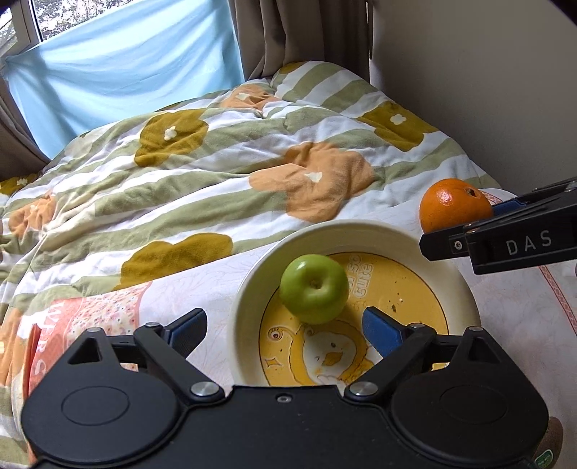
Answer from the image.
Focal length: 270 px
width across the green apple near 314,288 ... 5.1 cm
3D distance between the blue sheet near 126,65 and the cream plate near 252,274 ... 130.4 cm
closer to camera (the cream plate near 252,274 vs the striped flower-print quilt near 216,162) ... The cream plate
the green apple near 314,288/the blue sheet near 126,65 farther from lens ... The blue sheet
